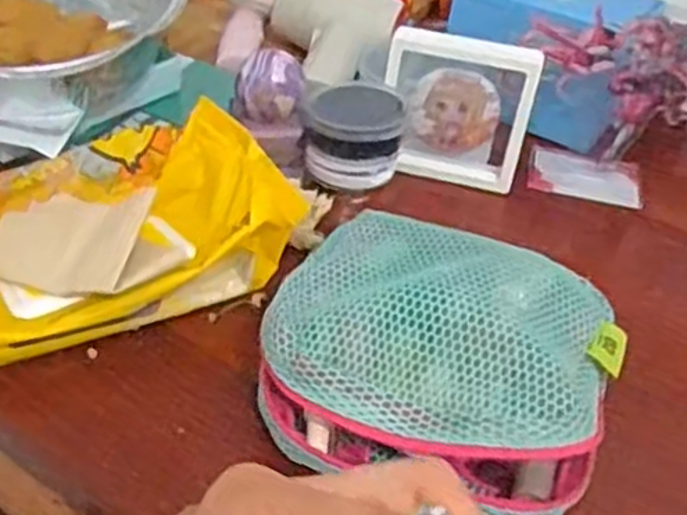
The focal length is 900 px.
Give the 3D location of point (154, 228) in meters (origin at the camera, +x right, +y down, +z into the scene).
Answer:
(-0.094, -0.015, 0.439)

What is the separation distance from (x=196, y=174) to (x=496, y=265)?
16.8 cm

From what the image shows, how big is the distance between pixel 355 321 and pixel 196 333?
103 mm

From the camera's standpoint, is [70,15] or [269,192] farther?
[70,15]

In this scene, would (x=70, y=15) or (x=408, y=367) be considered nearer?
(x=408, y=367)

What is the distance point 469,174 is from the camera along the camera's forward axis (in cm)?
57.0

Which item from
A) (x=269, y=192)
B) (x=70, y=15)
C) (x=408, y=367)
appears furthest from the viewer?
(x=70, y=15)

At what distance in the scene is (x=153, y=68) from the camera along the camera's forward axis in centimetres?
55.2

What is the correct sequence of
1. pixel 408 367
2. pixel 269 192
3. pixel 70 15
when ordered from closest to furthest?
1. pixel 408 367
2. pixel 269 192
3. pixel 70 15

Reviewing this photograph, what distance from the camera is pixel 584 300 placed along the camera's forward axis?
435mm

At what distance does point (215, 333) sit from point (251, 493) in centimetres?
24.7

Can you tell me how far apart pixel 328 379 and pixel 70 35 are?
301 mm

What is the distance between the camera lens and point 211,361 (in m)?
0.46

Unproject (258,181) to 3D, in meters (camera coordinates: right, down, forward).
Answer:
(-0.046, -0.040, 0.469)

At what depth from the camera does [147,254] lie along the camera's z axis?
421 millimetres

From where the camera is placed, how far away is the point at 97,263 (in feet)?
1.37

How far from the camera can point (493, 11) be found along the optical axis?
610 mm

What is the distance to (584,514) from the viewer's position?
0.45m

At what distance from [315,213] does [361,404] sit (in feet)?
0.52

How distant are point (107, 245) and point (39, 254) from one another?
41 millimetres

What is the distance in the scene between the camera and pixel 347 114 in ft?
1.70

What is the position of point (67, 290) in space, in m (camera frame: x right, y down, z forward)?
(-0.130, 0.016, 0.410)

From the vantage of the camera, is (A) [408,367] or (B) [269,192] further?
(B) [269,192]
